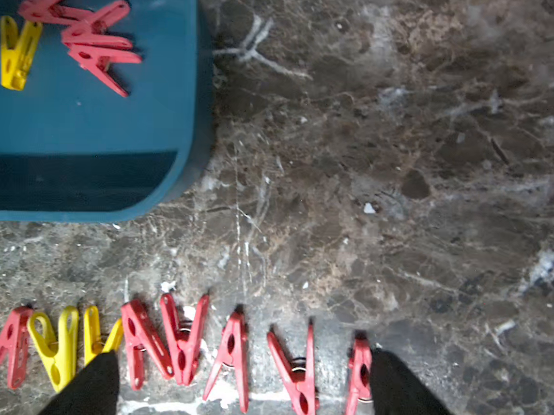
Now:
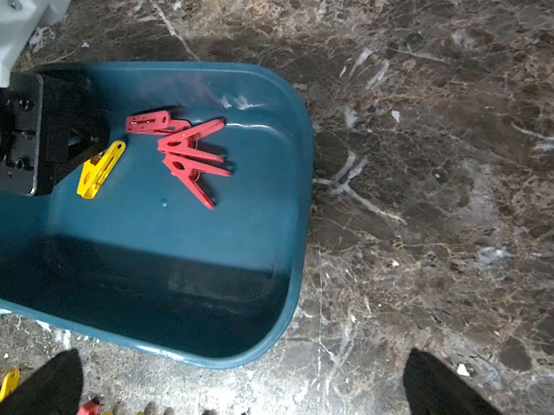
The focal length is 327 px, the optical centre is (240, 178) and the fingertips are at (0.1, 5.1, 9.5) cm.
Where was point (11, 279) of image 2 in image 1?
out of view
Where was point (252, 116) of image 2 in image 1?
out of view
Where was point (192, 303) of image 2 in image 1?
[110, 193]
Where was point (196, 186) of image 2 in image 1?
[107, 76]
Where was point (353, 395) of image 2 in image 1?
[271, 251]
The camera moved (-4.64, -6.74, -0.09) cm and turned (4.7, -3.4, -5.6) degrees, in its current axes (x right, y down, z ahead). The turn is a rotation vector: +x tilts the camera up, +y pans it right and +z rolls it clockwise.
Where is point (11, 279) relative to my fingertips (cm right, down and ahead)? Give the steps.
Same point in image 1: out of view, so can't triangulate
Estimated depth ≈ 24.6 cm
Right of the camera ≈ -17.2 cm
Down from the camera ≈ 7.1 cm
Offset = (right, down, depth) − fingertips = (-17.2, 7.1, 24.6) − (0.1, 5.1, 9.5) = (-17.3, 2.0, 15.1) cm
Would the fingertips close on that exact spot? no
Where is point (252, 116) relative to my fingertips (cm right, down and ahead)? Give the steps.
Same point in image 1: out of view, so can't triangulate
Estimated depth ≈ 25.2 cm
Right of the camera ≈ 0.9 cm
Down from the camera ≈ -4.4 cm
Offset = (right, down, depth) − fingertips = (0.9, -4.4, 25.2) − (0.1, 5.1, 9.5) = (0.8, -9.5, 15.7) cm
Would the fingertips close on that exact spot? no
